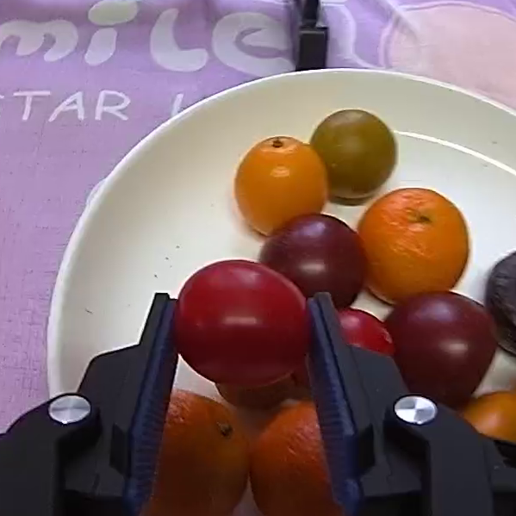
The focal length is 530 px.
Question: Not the length, the width: how wide is the red cherry tomato seen at column 239, row 319?
A: 29 millimetres B: 58 millimetres
Answer: A

Question: If you measured from the camera, would the small orange fruit seen at column 282, row 178 or the red cherry tomato seen at column 239, row 319 be closer?
A: the small orange fruit B: the red cherry tomato
Answer: B

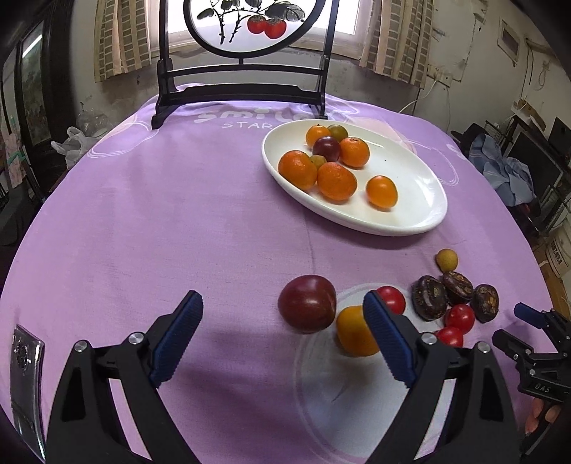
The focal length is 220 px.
Question: Not the length, the width: how wide is the orange fruit seen at column 335, row 181?
A: 43 millimetres B: 20 millimetres C: 10 millimetres
Answer: A

Question: If you measured from the camera, would the orange fruit seen at column 335, row 181 or the white oval plate seen at column 421, row 208 be closer?
A: the white oval plate B: the orange fruit
Answer: B

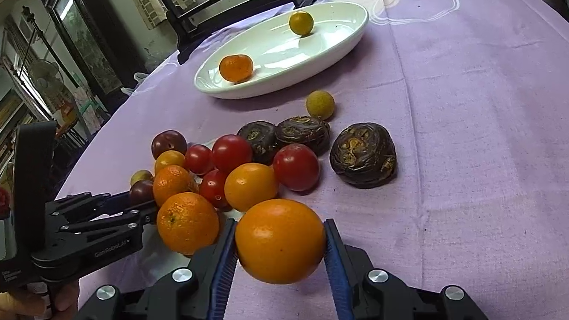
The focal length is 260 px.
Question: Not the length, the width: how wide is the large orange seen at column 280, row 239?
A: 36 millimetres B: 64 millimetres
Answer: A

Question: If you measured from the camera, would the dark brown fruit seen at column 364, row 151 or the white plate seen at column 285, row 58 be closer?
A: the dark brown fruit B: the white plate
Answer: A

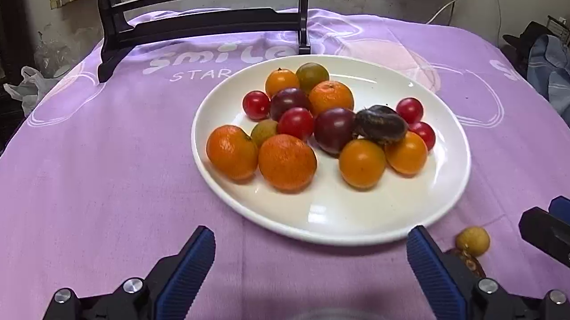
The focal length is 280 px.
Question: Not the length, the width: how wide is the small orange fruit seen at column 230, row 151?
A: 44 millimetres B: 21 millimetres C: 5 millimetres D: 10 millimetres
Answer: A

Question: If you measured from the camera, would the black framed screen stand or the small orange fruit seen at column 230, row 151 be closer?
A: the black framed screen stand B: the small orange fruit
Answer: B

